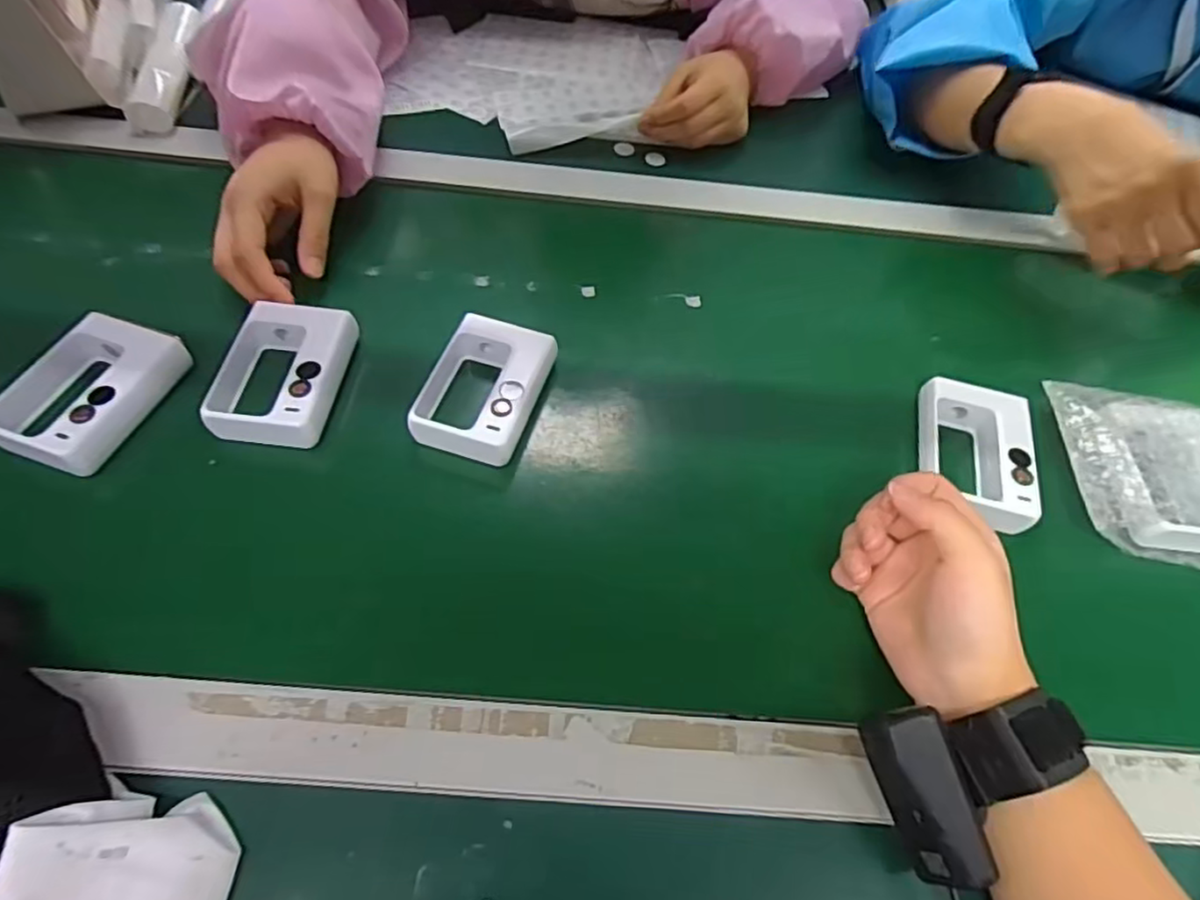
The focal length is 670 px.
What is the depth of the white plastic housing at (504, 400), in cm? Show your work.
Opposite edges: (510, 323), (452, 454)
True span ≈ 9.3 cm
Apparent span = √((510 − 452)² + (454 − 323)²) = 143 px
Distance from the camera = focal length × true span / apparent span = 670 × 9.3 / 143 = 43.6 cm
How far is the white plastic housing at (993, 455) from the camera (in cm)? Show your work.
Opposite edges: (993, 389), (994, 530)
True span ≈ 9.0 cm
Apparent span = √((994 − 993)² + (530 − 389)²) = 141 px
Distance from the camera = focal length × true span / apparent span = 670 × 9.0 / 141 = 42.8 cm
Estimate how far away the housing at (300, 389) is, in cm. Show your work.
Opposite edges: (305, 306), (252, 443)
True span ≈ 9.4 cm
Apparent span = √((305 − 252)² + (443 − 306)²) = 147 px
Distance from the camera = focal length × true span / apparent span = 670 × 9.4 / 147 = 42.8 cm
